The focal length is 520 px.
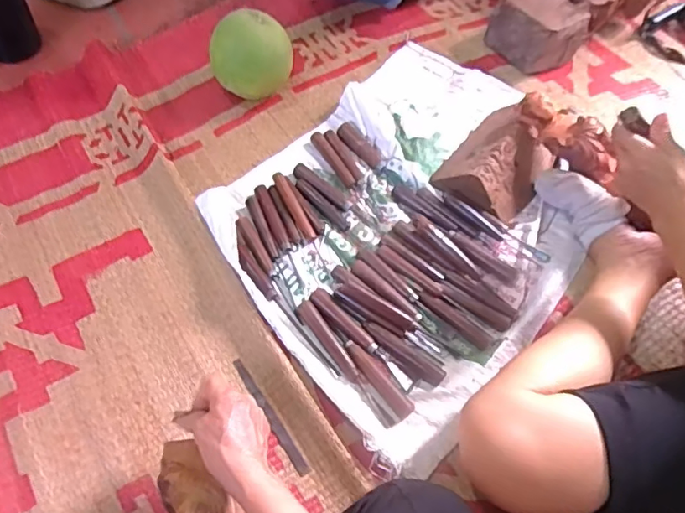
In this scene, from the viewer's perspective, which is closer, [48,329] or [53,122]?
[48,329]

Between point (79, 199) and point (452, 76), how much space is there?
0.661 metres

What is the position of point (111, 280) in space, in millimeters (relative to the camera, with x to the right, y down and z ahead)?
(-321, 33, 683)

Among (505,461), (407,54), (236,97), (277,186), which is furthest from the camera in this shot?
(407,54)

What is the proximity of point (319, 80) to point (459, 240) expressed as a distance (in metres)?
0.394

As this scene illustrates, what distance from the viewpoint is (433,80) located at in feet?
3.126

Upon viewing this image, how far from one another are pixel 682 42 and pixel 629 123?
569 millimetres

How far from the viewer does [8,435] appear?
1.804 ft

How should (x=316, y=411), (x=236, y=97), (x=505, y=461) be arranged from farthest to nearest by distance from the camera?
(x=236, y=97) → (x=316, y=411) → (x=505, y=461)

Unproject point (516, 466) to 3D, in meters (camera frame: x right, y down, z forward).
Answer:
(0.163, 0.201, 0.509)

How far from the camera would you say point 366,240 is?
76.5 cm

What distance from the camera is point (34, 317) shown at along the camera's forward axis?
639mm

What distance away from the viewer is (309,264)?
73.4 cm

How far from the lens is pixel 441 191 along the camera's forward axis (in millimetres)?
817

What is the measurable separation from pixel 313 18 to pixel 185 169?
0.427 meters

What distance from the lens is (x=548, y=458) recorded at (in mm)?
508

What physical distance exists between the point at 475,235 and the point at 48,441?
635 mm

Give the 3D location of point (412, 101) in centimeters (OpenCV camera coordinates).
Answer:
(11.4, -26.2, 92.4)

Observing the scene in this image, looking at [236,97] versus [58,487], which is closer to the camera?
[58,487]

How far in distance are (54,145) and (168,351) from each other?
40.1cm

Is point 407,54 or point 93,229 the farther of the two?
point 407,54

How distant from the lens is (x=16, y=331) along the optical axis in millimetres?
620

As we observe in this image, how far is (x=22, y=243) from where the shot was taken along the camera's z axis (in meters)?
0.686
